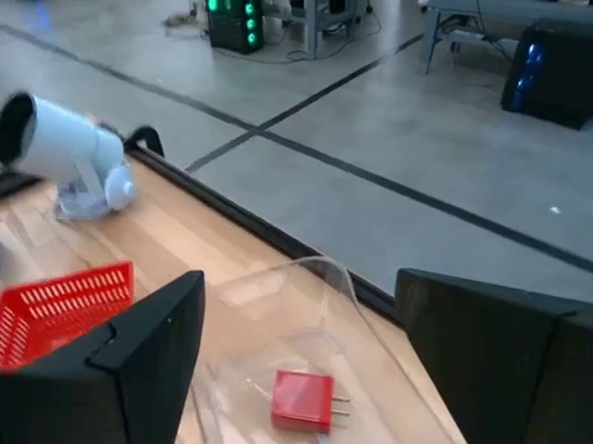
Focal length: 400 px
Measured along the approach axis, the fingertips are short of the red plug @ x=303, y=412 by 183 mm.
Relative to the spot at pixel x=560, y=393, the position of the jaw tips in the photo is higher.
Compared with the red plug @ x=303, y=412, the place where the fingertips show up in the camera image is higher.
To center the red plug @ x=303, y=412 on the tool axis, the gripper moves 21 mm right and 235 mm down.
